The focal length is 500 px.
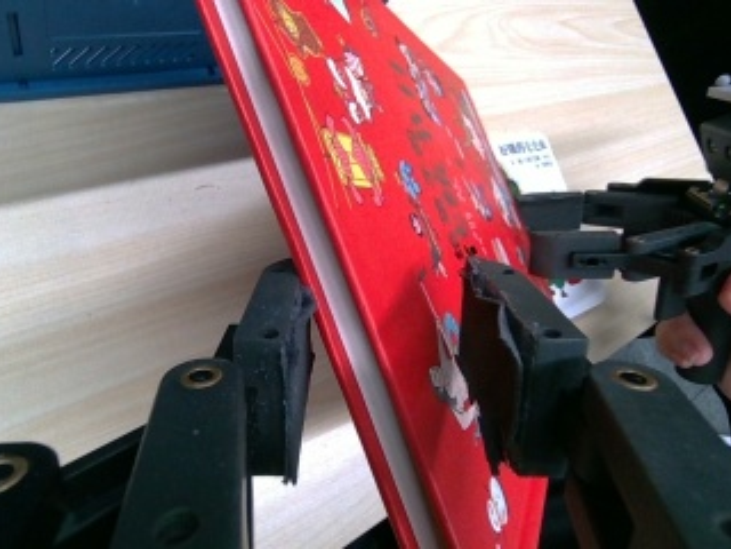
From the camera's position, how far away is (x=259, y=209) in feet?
0.808

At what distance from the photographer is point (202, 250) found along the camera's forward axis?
22.6 centimetres

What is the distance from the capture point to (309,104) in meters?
0.097

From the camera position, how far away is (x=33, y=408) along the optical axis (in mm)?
179

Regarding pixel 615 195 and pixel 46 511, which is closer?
pixel 46 511

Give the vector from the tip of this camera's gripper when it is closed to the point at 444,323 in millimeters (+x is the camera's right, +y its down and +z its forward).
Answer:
(15, 5, 12)

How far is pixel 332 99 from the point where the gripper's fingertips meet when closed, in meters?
0.050

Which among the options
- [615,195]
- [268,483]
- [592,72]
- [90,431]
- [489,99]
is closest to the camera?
[90,431]

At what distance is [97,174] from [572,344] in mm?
207

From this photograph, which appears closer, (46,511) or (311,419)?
(46,511)

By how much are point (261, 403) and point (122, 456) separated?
20mm

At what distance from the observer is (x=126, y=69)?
0.721 feet

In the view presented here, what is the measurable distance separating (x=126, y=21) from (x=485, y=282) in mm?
181

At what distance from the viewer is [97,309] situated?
0.198 metres

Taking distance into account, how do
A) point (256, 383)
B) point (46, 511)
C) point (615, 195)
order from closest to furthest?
point (46, 511) → point (256, 383) → point (615, 195)

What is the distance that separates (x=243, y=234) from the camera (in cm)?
23.8

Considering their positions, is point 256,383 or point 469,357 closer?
point 256,383

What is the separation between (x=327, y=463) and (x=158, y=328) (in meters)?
0.100

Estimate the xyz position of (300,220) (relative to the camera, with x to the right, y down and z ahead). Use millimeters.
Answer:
(-12, -10, 91)

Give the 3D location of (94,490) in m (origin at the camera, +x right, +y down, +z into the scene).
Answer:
(-0.035, 0.028, 0.062)

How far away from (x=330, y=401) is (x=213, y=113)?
155 millimetres

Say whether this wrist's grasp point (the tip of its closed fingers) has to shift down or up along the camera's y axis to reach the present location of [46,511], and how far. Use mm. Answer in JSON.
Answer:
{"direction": "down", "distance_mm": 19}

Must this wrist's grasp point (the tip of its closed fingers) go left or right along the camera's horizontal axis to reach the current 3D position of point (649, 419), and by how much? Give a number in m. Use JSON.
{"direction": "right", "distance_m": 0.031}

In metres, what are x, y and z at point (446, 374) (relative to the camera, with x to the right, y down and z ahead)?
(0.018, 0.022, 0.110)

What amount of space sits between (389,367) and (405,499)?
23mm

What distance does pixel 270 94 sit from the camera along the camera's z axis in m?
0.092

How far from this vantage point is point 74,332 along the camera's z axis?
19.1 centimetres
